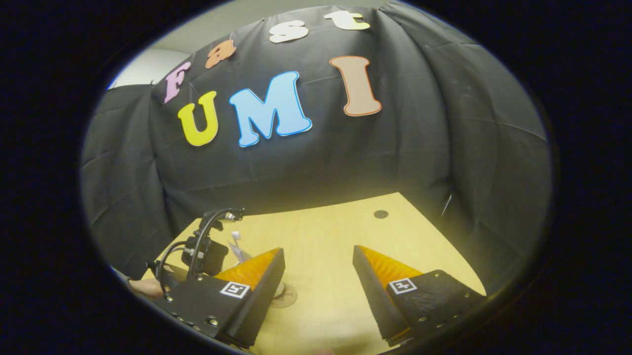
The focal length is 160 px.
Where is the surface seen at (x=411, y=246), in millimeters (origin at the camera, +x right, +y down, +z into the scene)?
(277, 170, 370)

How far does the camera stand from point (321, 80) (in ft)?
1.455

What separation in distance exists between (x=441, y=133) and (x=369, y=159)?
0.338 metres

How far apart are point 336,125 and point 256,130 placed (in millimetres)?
339

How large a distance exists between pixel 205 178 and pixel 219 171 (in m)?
0.137

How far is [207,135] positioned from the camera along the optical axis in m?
0.691

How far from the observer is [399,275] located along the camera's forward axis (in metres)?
0.084

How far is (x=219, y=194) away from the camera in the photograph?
0.826 m

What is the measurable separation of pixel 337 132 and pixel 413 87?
1.254 feet

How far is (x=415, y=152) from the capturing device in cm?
51.6

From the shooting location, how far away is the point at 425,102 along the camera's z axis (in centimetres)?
40.7

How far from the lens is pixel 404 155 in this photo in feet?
1.773

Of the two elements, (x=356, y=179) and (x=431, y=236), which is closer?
(x=431, y=236)

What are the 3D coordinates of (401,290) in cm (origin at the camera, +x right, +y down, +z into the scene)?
(4.8, 6.0, 6.3)

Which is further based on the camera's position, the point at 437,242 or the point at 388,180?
the point at 388,180

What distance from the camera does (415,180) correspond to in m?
0.565

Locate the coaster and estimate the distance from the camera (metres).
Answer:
[286,297], 0.323 metres

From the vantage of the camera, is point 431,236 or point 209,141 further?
point 209,141
